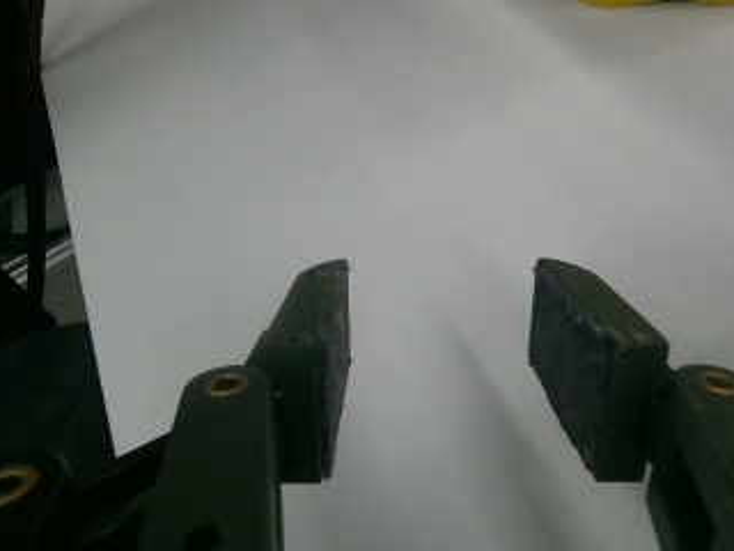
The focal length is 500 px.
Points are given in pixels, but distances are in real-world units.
Input: Could you work out the distance between the spot at pixel (x=464, y=161) and the spot at pixel (x=604, y=83)?
Output: Approx. 66 millimeters.
Input: What is the direct line distance between the spot at pixel (x=333, y=67) and the spot at pixel (x=253, y=529)?
Output: Approx. 235 millimeters.
Input: I want to know how far the spot at pixel (x=629, y=118) is from the camera.
Output: Approx. 183 millimeters.
Input: Pick the farther one: the spot at pixel (x=253, y=529) or the spot at pixel (x=510, y=317).
Output: The spot at pixel (x=510, y=317).
